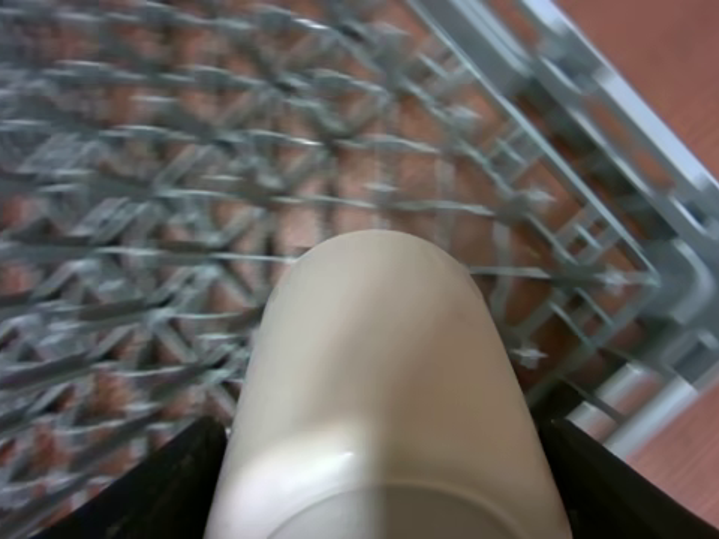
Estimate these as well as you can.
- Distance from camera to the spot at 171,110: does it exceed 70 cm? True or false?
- false
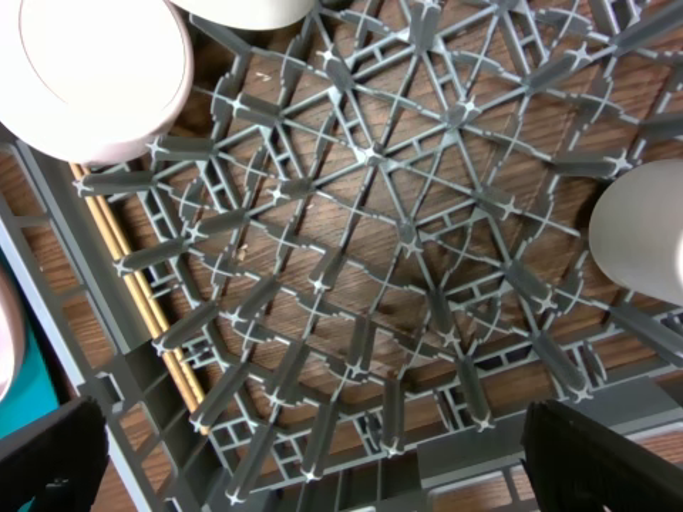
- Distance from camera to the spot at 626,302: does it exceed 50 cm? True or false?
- false
